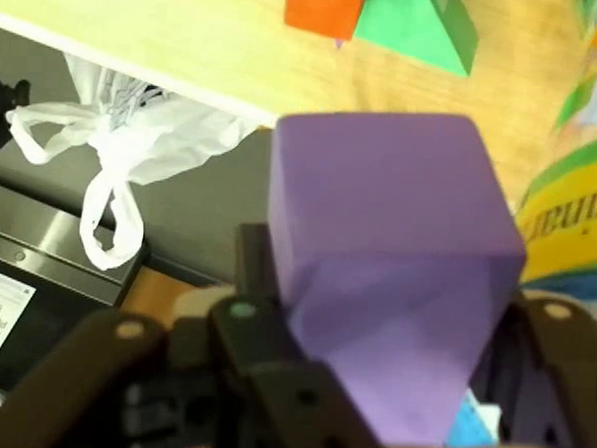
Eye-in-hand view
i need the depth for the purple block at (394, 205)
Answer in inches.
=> The purple block at (394, 205) sits about 5.1 in away.
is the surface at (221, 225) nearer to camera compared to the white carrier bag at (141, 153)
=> no
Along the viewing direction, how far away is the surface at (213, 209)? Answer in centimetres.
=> The camera is 251.3 cm from the surface at (213, 209).
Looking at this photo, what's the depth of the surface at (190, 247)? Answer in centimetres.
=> Approximately 275.4 cm.
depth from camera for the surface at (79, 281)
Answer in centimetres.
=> I'd estimate 258.1 cm.
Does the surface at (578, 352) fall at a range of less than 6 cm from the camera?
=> no
